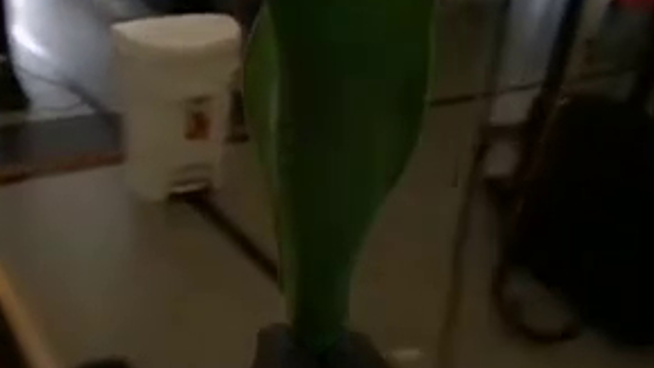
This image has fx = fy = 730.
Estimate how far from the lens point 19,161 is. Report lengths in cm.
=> 282.4 centimetres, roughly.
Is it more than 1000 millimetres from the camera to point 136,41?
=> yes
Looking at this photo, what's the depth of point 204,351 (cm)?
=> I'd say 196.6 centimetres.
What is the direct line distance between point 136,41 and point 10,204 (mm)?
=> ~746 millimetres
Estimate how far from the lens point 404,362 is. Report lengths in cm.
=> About 203.8 centimetres.
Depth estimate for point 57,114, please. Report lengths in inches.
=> Looks like 128.8 inches.
